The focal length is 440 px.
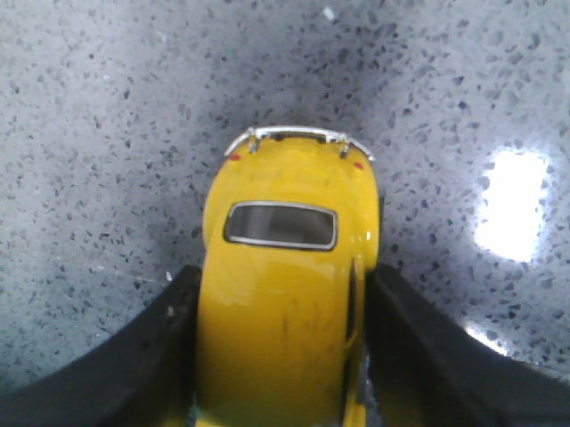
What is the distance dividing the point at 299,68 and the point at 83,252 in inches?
3.69

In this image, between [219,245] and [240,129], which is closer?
[219,245]

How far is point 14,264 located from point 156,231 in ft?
0.188

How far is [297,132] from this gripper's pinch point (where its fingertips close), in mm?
50

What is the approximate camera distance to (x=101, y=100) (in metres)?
0.140

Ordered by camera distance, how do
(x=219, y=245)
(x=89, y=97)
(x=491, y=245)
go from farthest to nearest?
1. (x=89, y=97)
2. (x=491, y=245)
3. (x=219, y=245)

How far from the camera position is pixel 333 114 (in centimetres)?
12.4

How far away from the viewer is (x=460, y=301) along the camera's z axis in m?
0.121

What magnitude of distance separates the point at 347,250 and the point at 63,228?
0.103m

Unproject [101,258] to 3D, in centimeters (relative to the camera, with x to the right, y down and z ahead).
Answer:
(-6.1, 2.1, 14.7)

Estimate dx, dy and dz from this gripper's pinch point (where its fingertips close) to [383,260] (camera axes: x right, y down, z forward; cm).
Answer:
(2.8, -1.5, 0.9)

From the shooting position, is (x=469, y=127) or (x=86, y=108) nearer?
(x=469, y=127)

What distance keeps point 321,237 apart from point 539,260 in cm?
6.1

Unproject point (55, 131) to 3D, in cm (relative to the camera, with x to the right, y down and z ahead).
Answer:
(-7.6, -2.1, 14.6)

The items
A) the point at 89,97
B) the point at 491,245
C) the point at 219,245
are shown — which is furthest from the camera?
the point at 89,97

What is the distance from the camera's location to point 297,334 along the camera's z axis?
0.301ft

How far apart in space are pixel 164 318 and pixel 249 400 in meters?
0.027

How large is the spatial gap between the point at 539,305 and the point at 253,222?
0.261 ft

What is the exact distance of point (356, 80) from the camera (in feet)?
0.396

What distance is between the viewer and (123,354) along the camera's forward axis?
69mm

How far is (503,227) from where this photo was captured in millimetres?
116

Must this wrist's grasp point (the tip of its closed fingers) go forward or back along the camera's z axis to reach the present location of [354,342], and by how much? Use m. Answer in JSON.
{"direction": "back", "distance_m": 0.018}

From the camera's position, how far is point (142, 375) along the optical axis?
63 millimetres

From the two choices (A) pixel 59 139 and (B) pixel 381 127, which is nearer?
(B) pixel 381 127

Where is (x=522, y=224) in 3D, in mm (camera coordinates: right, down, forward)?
(62, 8, 115)

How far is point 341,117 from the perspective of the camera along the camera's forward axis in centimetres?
12.3

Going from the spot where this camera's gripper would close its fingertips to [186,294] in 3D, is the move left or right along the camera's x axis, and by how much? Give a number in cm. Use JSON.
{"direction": "left", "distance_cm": 2.0}
